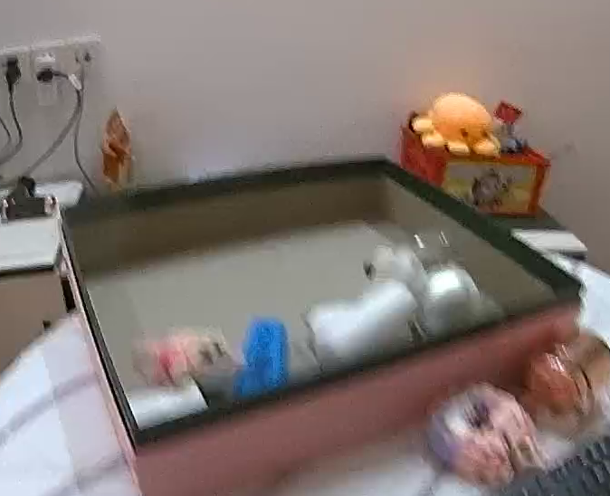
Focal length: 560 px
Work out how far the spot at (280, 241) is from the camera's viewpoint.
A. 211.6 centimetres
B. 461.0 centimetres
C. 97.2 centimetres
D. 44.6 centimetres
D

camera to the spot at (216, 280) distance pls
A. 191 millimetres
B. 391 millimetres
B

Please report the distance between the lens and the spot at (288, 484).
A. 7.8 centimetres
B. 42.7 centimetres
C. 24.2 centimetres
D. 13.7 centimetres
C

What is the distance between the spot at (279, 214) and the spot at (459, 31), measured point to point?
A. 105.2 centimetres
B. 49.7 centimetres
A

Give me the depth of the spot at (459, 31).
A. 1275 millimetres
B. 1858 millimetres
A

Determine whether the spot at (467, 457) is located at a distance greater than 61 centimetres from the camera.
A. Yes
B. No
B

